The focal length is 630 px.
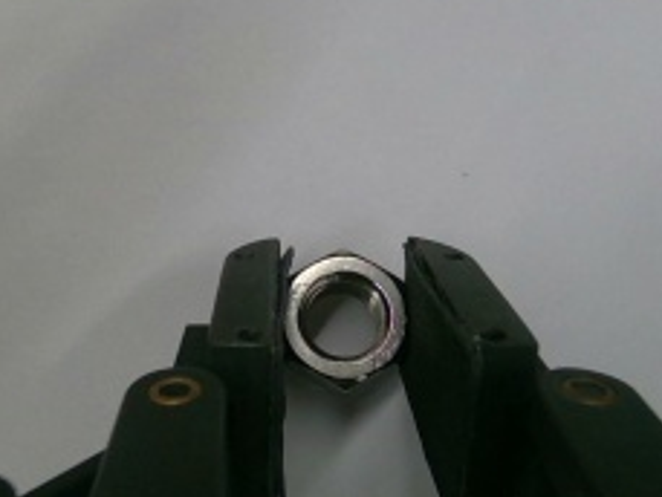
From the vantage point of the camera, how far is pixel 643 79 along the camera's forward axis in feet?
0.461

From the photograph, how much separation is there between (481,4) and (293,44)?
4.4 centimetres

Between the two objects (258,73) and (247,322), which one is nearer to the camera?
(247,322)

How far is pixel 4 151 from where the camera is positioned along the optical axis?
0.124 metres

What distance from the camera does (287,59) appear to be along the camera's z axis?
0.447 ft

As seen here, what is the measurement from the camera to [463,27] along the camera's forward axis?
142 millimetres

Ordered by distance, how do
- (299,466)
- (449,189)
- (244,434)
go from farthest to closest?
(449,189) > (299,466) > (244,434)

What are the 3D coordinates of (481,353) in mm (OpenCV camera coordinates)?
(17, 12, 72)

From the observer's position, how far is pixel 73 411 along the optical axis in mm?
107

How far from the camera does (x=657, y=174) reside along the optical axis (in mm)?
133

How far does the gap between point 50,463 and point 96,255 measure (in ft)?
0.126

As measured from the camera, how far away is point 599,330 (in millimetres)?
120

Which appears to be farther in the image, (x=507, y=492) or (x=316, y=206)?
(x=316, y=206)

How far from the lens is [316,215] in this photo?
0.124 meters

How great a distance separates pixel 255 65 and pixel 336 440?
0.079m

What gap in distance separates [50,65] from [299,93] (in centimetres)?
5.4

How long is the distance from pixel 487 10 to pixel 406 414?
92 mm

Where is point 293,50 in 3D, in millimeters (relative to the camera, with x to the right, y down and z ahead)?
(-8, -43, 137)

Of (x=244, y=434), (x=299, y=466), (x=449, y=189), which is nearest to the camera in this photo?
(x=244, y=434)

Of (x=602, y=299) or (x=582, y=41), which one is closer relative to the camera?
(x=602, y=299)

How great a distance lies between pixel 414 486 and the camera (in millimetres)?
108

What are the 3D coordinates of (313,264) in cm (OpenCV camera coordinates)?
(-0.3, 0.2, 9.4)

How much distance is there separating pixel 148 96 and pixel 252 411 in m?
0.083
